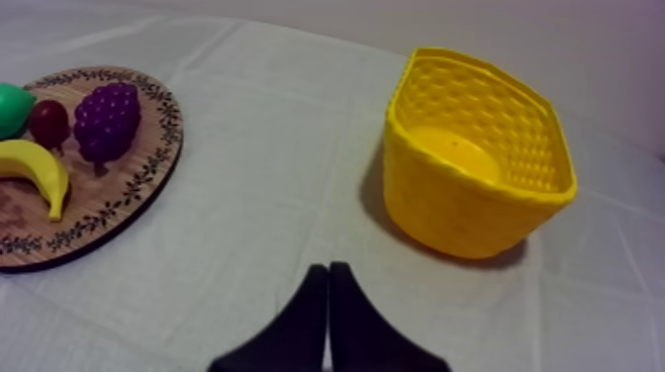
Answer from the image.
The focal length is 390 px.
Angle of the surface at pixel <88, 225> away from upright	84 degrees
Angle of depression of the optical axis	45 degrees
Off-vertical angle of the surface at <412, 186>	11 degrees
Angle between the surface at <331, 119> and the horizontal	0 degrees
